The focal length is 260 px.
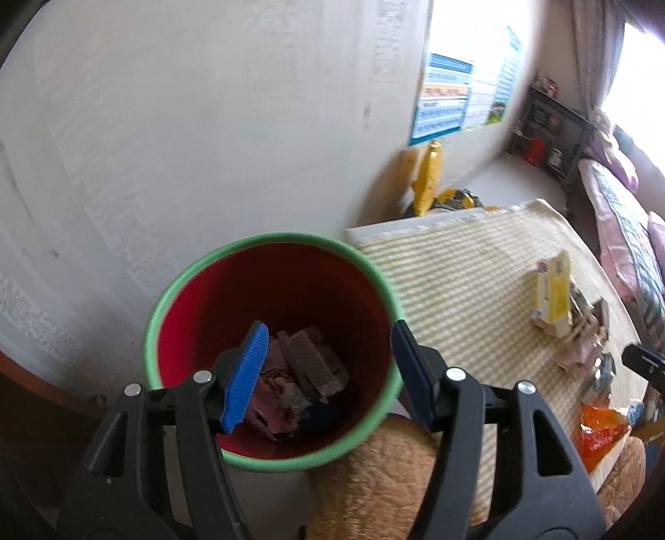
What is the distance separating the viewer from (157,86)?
18.6cm

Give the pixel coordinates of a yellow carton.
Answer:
(552,294)

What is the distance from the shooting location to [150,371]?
162mm

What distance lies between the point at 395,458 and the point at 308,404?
168mm

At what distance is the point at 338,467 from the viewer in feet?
0.55

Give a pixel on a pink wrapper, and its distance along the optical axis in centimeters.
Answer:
[274,399], 30.2 centimeters

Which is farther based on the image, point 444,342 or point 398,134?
point 398,134

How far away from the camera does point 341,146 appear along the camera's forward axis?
47.0cm

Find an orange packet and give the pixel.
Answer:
[599,432]

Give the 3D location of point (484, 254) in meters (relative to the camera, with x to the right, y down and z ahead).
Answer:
(0.217, -0.010, 0.316)

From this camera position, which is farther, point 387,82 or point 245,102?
point 387,82

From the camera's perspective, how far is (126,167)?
0.22 metres

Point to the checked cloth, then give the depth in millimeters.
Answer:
(449, 274), 289 millimeters

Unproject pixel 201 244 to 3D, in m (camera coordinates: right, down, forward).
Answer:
(-0.215, -0.028, 0.387)

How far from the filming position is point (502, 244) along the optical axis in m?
0.33

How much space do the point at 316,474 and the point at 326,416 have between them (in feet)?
0.37

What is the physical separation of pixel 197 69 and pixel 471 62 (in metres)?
0.84

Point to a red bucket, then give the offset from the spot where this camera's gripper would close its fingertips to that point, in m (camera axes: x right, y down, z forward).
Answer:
(272, 241), offset (-0.065, -0.057, 0.151)

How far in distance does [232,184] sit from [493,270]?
399mm

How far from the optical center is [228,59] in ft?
0.73

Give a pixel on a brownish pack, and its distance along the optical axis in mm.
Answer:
(316, 366), 354 mm

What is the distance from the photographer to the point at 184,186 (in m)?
0.30

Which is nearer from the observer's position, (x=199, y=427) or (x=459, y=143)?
(x=199, y=427)
